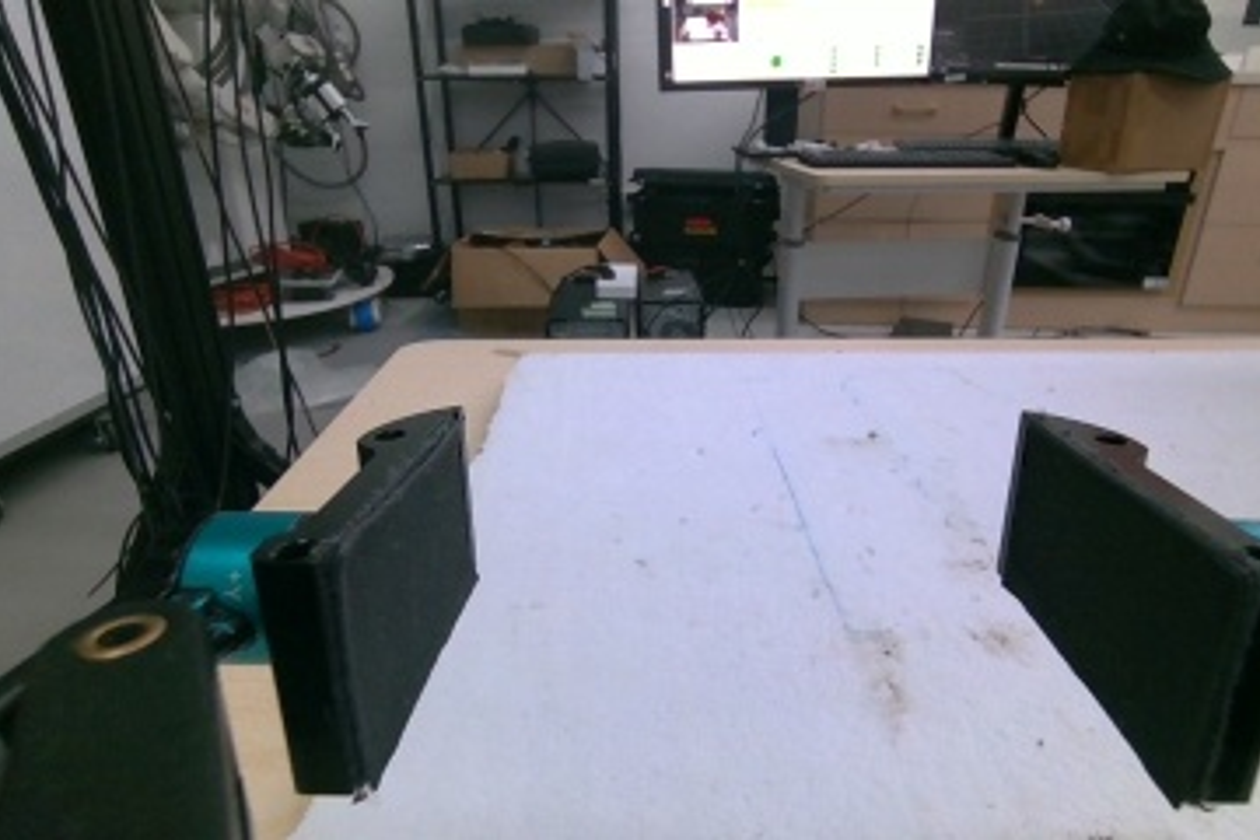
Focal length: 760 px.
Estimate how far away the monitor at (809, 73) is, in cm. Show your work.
Real size ≈ 60.9 cm
Opposite edges: (659, 73), (929, 73)
Size in pixels = 929 - 659 = 270 px
Distance from the camera = focal length · real size / size in pixels = 760 · 60.9 / 270 = 171.4 cm
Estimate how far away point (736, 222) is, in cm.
282.2
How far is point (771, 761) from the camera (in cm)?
18.0
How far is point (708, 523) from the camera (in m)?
0.279
